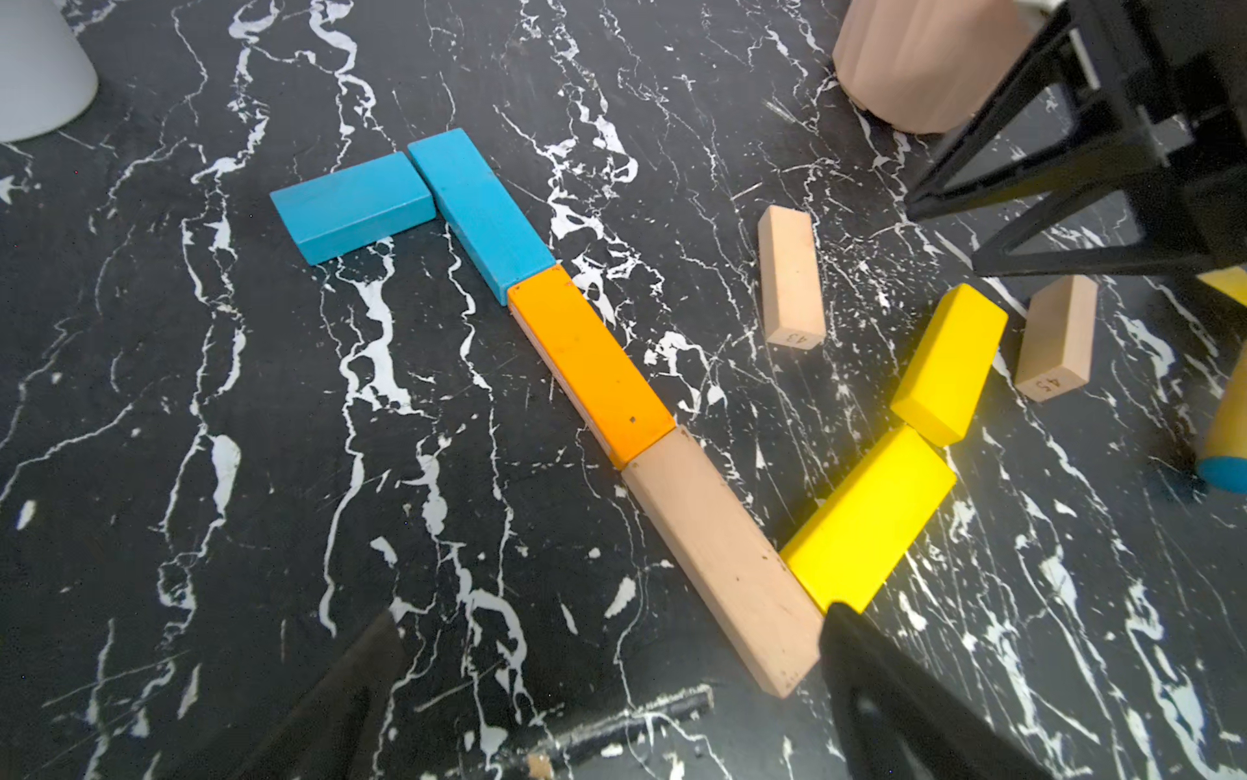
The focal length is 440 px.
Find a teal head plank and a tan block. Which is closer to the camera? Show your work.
Teal head plank: pixel (508, 253), depth ≈ 19.6 cm
Tan block: pixel (768, 615), depth ≈ 15.4 cm
Compare the depths: 15.4 < 19.6
Closer: tan block
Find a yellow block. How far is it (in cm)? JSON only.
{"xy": [846, 548], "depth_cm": 16.7}
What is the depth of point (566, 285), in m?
0.195
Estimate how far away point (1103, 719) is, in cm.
17.4
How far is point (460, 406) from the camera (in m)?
0.180
